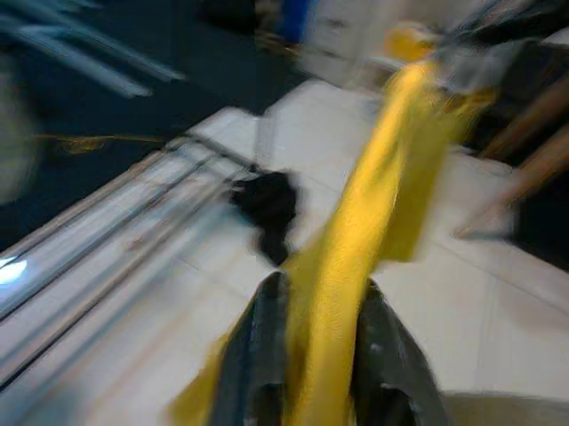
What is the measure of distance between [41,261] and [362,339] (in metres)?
1.053

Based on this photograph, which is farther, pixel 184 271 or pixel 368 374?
pixel 184 271

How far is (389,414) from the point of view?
64 mm

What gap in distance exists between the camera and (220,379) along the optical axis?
0.068 meters

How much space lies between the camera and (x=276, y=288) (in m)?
0.081

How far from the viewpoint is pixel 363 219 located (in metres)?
0.088

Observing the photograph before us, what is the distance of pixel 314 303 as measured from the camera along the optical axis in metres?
0.079

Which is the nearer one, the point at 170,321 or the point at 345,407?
the point at 345,407

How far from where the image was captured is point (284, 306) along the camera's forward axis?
0.077 m

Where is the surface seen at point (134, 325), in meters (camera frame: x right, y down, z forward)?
(-0.366, 0.268, 0.856)

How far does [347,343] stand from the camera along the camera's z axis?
0.244ft

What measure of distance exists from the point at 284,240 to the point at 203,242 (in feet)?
0.765

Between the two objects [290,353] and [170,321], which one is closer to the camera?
[290,353]

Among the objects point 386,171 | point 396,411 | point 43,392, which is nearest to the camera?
point 396,411

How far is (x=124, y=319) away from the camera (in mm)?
861

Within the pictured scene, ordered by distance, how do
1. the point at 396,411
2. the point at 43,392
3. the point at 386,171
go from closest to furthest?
the point at 396,411 < the point at 386,171 < the point at 43,392

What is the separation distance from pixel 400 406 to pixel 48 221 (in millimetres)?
1119

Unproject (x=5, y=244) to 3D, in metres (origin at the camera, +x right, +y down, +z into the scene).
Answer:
(-0.708, 0.079, 0.899)

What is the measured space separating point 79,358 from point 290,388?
904mm

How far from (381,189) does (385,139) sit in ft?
0.078

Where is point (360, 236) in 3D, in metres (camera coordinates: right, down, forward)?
(0.017, 0.006, 0.085)

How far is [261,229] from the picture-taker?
3.572ft
